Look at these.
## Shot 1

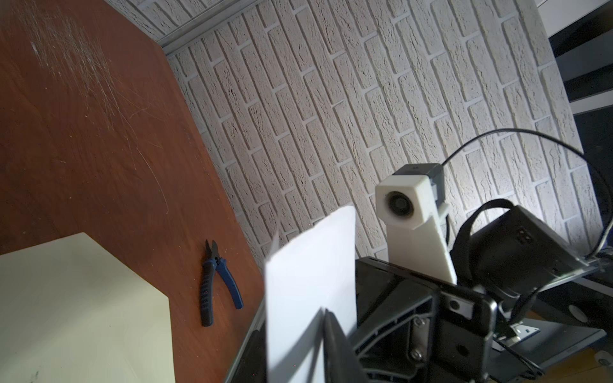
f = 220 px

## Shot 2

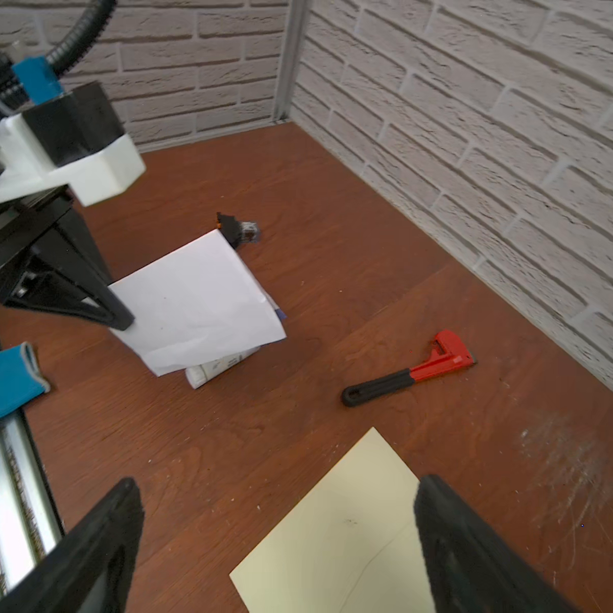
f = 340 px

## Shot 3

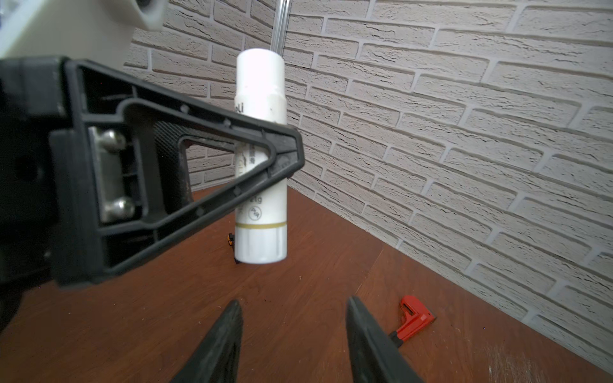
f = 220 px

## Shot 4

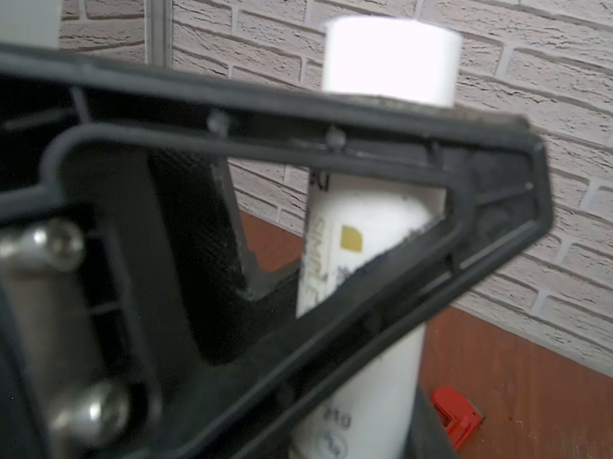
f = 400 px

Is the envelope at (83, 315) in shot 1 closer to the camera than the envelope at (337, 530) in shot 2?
yep
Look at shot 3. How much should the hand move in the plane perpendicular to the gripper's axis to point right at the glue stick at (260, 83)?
left: 1.3 centimeters, up: 8.3 centimeters
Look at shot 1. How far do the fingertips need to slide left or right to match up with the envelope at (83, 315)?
left: 21.3 centimeters
